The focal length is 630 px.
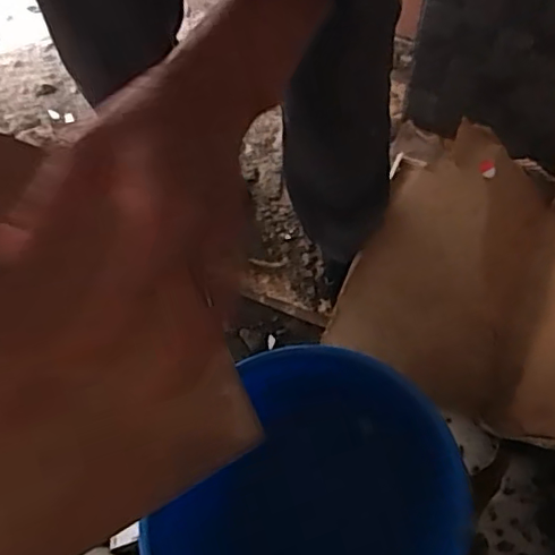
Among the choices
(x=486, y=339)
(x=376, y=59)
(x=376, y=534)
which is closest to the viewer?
(x=376, y=534)

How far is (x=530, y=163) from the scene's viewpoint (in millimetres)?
1016

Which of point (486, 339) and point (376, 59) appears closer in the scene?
point (376, 59)

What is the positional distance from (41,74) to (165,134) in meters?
1.110

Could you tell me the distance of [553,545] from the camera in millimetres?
869

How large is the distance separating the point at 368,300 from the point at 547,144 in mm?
412

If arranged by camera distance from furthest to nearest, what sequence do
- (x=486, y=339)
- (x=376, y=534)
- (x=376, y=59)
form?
(x=486, y=339) → (x=376, y=59) → (x=376, y=534)

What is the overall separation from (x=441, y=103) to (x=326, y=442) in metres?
0.633

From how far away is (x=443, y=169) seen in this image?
1.000m

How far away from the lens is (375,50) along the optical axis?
2.375 ft

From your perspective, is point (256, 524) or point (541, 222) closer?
point (256, 524)

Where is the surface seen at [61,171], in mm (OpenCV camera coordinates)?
(-92, -47, 306)

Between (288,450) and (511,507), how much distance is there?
44.2 cm

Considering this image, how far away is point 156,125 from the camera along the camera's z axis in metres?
0.296

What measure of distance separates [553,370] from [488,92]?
1.514 feet

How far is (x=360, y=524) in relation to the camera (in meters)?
0.641

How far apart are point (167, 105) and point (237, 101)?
0.031 m

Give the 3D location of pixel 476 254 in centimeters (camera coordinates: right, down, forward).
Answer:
(32.5, -3.8, 97.6)

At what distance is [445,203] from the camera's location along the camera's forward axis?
3.262ft

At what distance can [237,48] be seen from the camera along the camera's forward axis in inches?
12.03

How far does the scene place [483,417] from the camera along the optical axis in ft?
2.929

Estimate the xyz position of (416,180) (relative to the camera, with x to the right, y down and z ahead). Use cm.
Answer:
(23.2, -15.7, 100.7)
